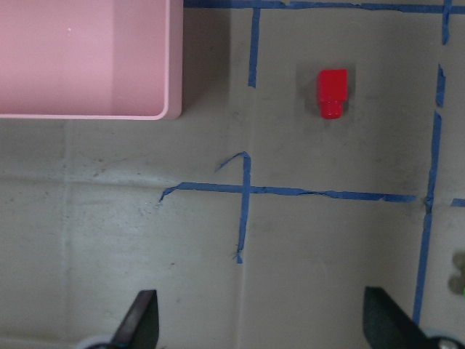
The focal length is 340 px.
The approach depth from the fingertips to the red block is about 258 mm.
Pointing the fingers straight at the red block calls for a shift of 103 mm right and 142 mm up.
